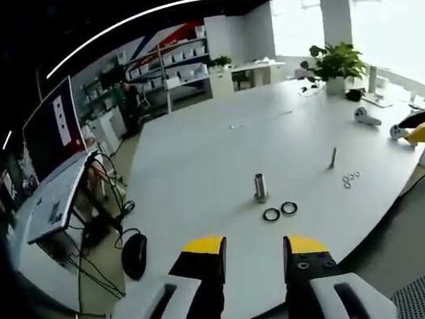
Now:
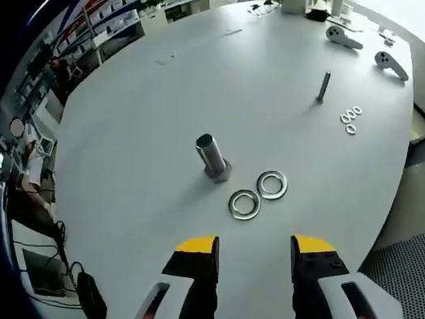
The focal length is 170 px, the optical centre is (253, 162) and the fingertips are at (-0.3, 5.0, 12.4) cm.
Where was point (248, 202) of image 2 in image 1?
[274, 214]
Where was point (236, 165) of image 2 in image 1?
[272, 196]
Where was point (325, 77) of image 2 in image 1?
[333, 151]
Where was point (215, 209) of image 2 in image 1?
[255, 216]
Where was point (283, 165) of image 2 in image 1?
[298, 199]
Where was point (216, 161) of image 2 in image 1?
[262, 189]
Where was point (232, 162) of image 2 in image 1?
[269, 193]
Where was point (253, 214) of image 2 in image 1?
[276, 220]
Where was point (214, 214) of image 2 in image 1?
[254, 218]
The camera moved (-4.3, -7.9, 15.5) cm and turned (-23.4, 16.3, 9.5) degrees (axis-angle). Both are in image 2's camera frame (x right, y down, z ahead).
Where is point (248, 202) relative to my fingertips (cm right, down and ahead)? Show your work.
Match in image 1: (274, 214)
Lens distortion: small
With the camera's turn undone = (274, 214) rotated by (23.4, -16.3, -9.5) degrees = (227, 143)
Parallax in y = 143 - 202 = -59 px
Pixels from centre = 143 - 162 = -19 px
Depth = (focal length * move down - pixels from centre * move ahead) / parallax = (170 * (-7.9) - (-19) * 15.5) / (-59) = (-1343 - (-294.5)) / (-59) = -1048.5 / (-59) = 17.8 cm
Right of the camera = (x - centre x) * depth / focal length = (248 - 253) * 17.8 / 170 = -0.5 cm
Down from the camera = (y - centre y) * depth / focal length = (202 - 162) * 17.8 / 170 = 4.2 cm
From the fingertips = (right, down, depth) - fingertips = (-0.5, 4.2, 17.8) - (-0.3, 5.0, 12.4) = (-0.2, -0.8, 5.4) cm
Would the fingertips close on that exact spot? no
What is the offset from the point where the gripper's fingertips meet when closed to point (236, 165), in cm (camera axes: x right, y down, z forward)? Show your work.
Match in image 1: (272, 196)
Lens distortion: small
With the camera's turn undone = (272, 196) rotated by (23.4, -16.3, -9.5) degrees = (222, 126)
Parallax in y = 126 - 165 = -39 px
Pixels from centre = 126 - 162 = -36 px
Depth = (focal length * move down - pixels from centre * move ahead) / parallax = (170 * (-7.9) - (-36) * 15.5) / (-39) = (-1343 - (-558)) / (-39) = -785 / (-39) = 20.1 cm
Right of the camera = (x - centre x) * depth / focal length = (236 - 253) * 20.1 / 170 = -2.0 cm
Down from the camera = (y - centre y) * depth / focal length = (165 - 162) * 20.1 / 170 = 0.4 cm
From the fingertips = (right, down, depth) - fingertips = (-2.0, 0.4, 20.1) - (-0.3, 5.0, 12.4) = (-1.7, -4.6, 7.7) cm
Would the fingertips close on that exact spot? no
